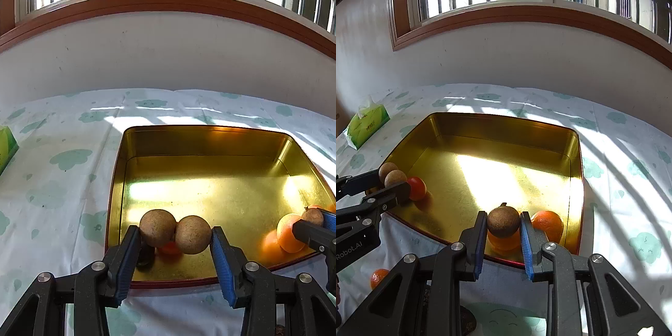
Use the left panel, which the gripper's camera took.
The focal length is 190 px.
Which one is farther, camera-wise: the spot at (190, 301) or the gold tin tray at (204, 145)?

The gold tin tray at (204, 145)

Can you tell how far the spot at (14, 186) is from the camera?

20.7 centimeters

Answer this for the image: the spot at (97, 148) closer to the camera than the spot at (174, 205)? Answer yes or no.

No

